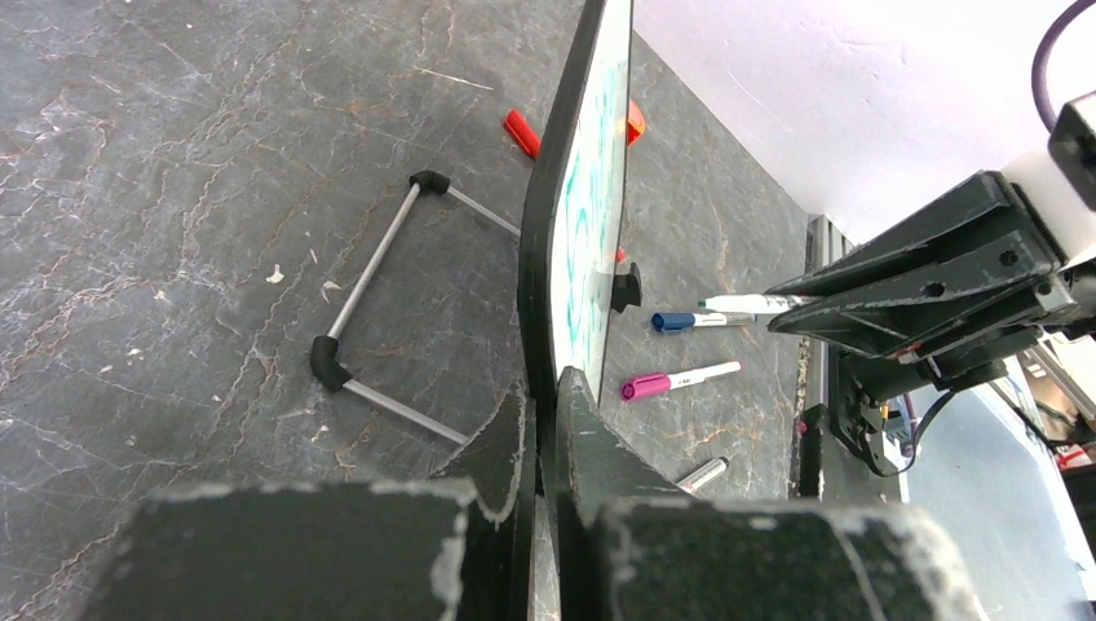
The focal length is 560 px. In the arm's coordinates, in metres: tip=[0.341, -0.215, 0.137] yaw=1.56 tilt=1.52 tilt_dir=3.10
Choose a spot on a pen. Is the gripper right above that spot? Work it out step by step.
Pen: pixel (759, 304)
Going straight down, the gripper lands at: (387, 509)
Offset right in the image ~ 0.150 m
Offset up in the image ~ 0.106 m
Image right, in the arm's axes = (cos(yaw), sin(yaw)) = (cos(1.56), sin(1.56)) = (0.011, 1.000)
Image up, in the arm's axes = (-sin(yaw), cos(yaw)) = (-1.000, 0.011)
Move = offset right * image right + offset up * image up = 0.150 * (0.011, 1.000) + 0.106 * (-1.000, 0.011) = (-0.104, 0.151) m
Goal = tip + move = (0.341, -0.215) + (-0.104, 0.151) = (0.237, -0.064) m
Length of the move = sqrt((-0.104)**2 + 0.151**2) = 0.183 m
Lined up (within 0.02 m)? 0.183 >= 0.02, so no
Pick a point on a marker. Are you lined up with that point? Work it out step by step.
Marker: pixel (652, 384)
Going straight down, the gripper lands at: (387, 509)
Offset right in the image ~ 0.160 m
Offset up in the image ~ 0.107 m
Image right, in the arm's axes = (cos(yaw), sin(yaw)) = (cos(1.56), sin(1.56)) = (0.011, 1.000)
Image up, in the arm's axes = (-sin(yaw), cos(yaw)) = (-1.000, 0.011)
Move = offset right * image right + offset up * image up = 0.160 * (0.011, 1.000) + 0.107 * (-1.000, 0.011) = (-0.105, 0.161) m
Goal = tip + move = (0.341, -0.215) + (-0.105, 0.161) = (0.236, -0.054) m
Length of the move = sqrt((-0.105)**2 + 0.161**2) = 0.192 m
Lined up (within 0.02 m)? 0.192 >= 0.02, so no
